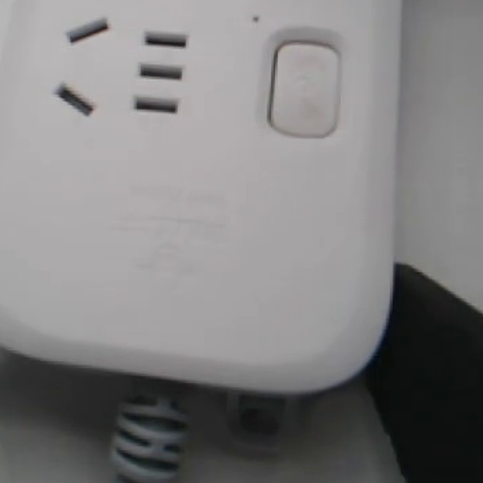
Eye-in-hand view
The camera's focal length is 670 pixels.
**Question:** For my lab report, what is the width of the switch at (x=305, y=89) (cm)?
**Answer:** 1.1

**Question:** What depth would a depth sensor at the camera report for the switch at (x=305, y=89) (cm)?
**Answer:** 10.6

